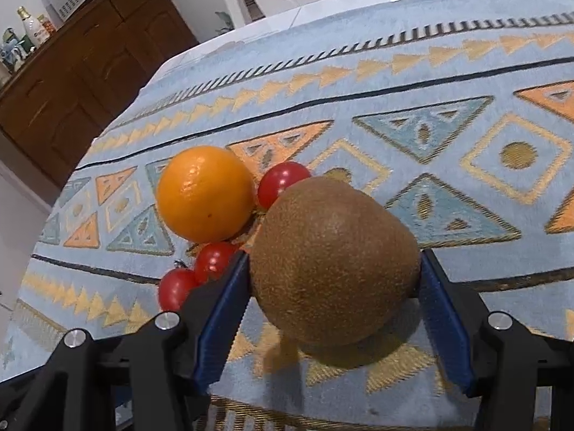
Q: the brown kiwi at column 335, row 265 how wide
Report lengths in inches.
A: Roughly 2.2 inches.
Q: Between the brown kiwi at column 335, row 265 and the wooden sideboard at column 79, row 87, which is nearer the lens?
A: The brown kiwi.
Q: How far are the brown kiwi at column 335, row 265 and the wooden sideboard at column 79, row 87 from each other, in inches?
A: Roughly 53.7 inches.
